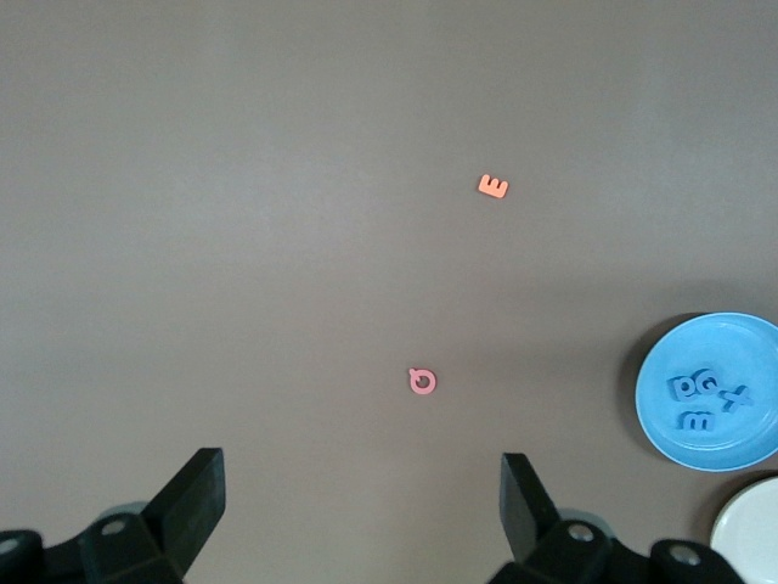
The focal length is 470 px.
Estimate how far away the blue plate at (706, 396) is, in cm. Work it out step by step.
True span: about 19.4 cm
Edges: (706, 315), (706, 470)
Span in pixels = 470 - 315 = 155 px
Distance from the camera = focal length * true span / span in pixels = 470 * 19.4 / 155 = 58.8 cm
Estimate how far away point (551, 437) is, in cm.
61.1
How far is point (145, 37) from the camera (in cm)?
58.6
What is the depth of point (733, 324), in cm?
56.2
